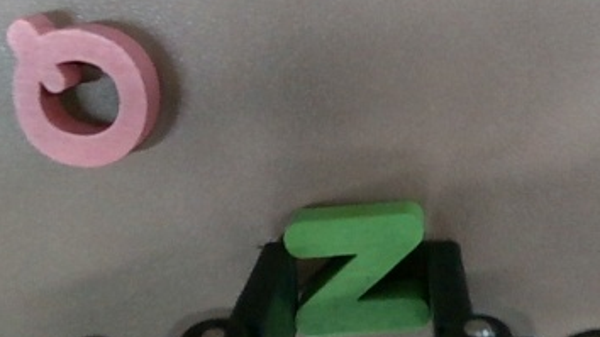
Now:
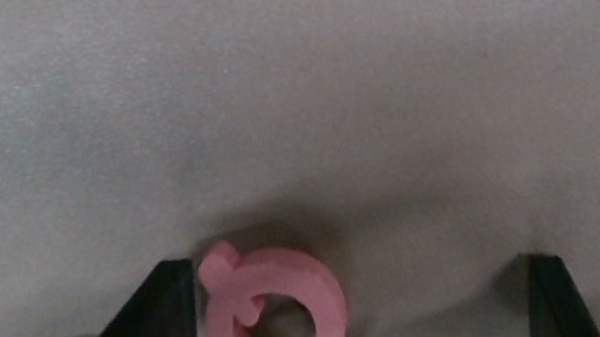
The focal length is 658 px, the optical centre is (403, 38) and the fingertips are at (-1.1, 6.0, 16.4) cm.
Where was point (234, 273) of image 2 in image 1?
[41, 38]
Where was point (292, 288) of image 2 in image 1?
[96, 57]
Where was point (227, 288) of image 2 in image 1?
[34, 52]
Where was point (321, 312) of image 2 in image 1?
[125, 84]
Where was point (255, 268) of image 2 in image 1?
[65, 35]
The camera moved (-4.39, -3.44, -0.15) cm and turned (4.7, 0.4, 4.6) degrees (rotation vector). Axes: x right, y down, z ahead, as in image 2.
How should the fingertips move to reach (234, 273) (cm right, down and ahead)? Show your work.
Same point in image 1: (41, 38)
Lens distortion: small
Without the rotation = (41, 38) rotated by (-4.7, -0.4, -4.6) degrees = (36, 122)
Shift in x = 36 − 234 = -198 px
Pixels from centre = 36 − 403 = -367 px
Depth = (focal length × move right − pixels from centre × move ahead) ÷ shift = (658 × (-4.39) − (-367) × (-0.15)) ÷ (-198) = (-2888.62 − 55.05) ÷ (-198) = -2943.67 ÷ (-198) = 14.9 cm
Right of the camera = (x − centre x) × depth ÷ focal length = (234 − 403) × 14.9 ÷ 658 = -3.8 cm
Down from the camera = (y − centre y) × depth ÷ focal length = (273 − 38) × 14.9 ÷ 658 = 5.3 cm
Offset = (right, down, depth) − fingertips = (-3.8, 5.3, 14.9) − (-1.1, 6.0, 16.4) = (-2.7, -0.7, -1.5) cm
Between the fingers? maybe
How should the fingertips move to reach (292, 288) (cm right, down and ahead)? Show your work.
Same point in image 1: (96, 57)
Lens distortion: small
Without the rotation = (96, 57) rotated by (-4.7, -0.4, -4.6) degrees = (93, 136)
Shift in x = 93 − 292 = -199 px
Pixels from centre = 93 − 403 = -310 px
Depth = (focal length × move right − pixels from centre × move ahead) ÷ shift = (658 × (-4.39) − (-310) × (-0.15)) ÷ (-199) = (-2888.62 − 46.5) ÷ (-199) = -2935.12 ÷ (-199) = 14.7 cm
Right of the camera = (x − centre x) × depth ÷ focal length = (292 − 403) × 14.7 ÷ 658 = -2.5 cm
Down from the camera = (y − centre y) × depth ÷ focal length = (288 − 38) × 14.7 ÷ 658 = 5.6 cm
Offset = (right, down, depth) − fingertips = (-2.5, 5.6, 14.7) − (-1.1, 6.0, 16.4) = (-1.4, -0.4, -1.7) cm
Between the fingers? yes
